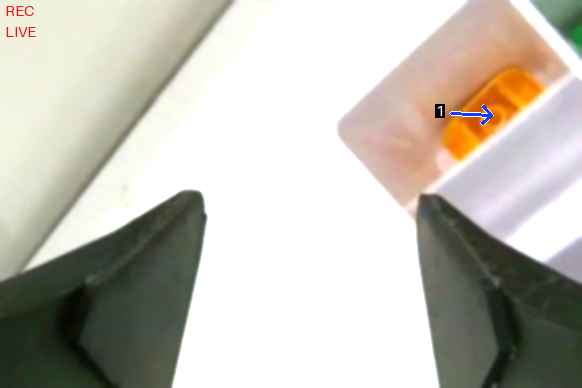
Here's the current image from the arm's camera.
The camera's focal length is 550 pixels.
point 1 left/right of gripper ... right
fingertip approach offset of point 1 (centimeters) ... 11
